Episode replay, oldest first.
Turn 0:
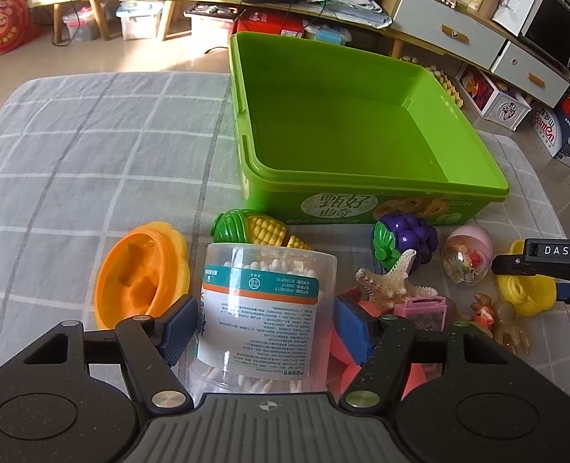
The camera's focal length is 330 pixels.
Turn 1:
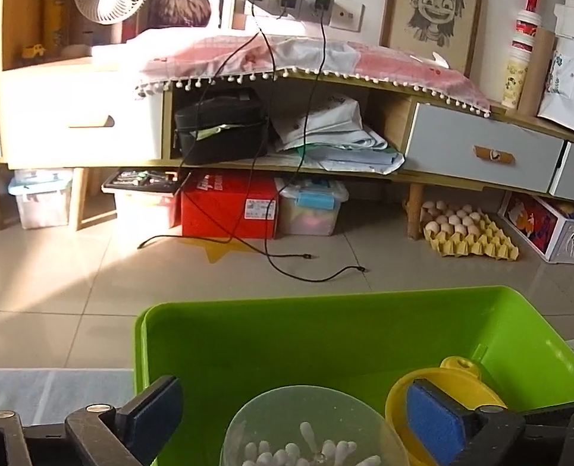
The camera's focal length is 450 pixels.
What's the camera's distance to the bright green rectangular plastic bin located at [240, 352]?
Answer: 24.2 cm.
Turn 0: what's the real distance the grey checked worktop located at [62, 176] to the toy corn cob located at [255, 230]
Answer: 18.7 cm.
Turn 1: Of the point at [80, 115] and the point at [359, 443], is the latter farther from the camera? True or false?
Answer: False.
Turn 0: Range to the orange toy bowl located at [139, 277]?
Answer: 20.3 cm.
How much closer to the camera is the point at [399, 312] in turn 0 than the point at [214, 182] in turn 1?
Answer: 85.3 cm.
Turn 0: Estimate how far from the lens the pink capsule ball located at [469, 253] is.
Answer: 25.6 cm.
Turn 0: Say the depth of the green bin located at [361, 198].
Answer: 23.8 cm.
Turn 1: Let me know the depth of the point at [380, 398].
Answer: 26.8 cm.
